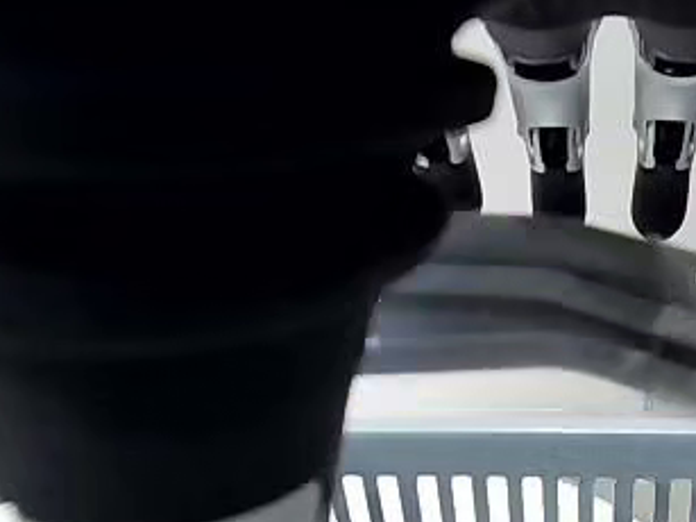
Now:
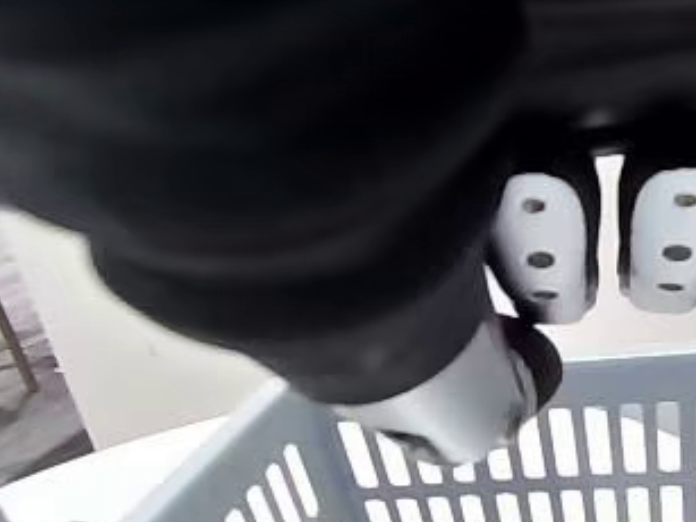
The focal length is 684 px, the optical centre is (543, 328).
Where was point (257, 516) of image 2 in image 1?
out of view
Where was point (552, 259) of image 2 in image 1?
moved
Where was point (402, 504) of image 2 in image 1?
out of view
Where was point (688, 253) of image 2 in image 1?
moved
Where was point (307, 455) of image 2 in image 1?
out of view
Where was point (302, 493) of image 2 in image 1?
out of view
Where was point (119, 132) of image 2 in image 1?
on the gripper
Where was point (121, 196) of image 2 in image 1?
on the gripper
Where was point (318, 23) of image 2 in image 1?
on the gripper
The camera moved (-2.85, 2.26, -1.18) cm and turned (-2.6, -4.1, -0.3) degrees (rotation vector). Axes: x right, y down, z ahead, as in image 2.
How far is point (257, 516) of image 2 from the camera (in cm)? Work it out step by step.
In image 1: out of view, so can't triangulate
Depth by eye ≈ 24.7 cm
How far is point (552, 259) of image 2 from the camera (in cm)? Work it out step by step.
In image 1: it moved, so can't triangulate
Depth by eye ≈ 10.8 cm
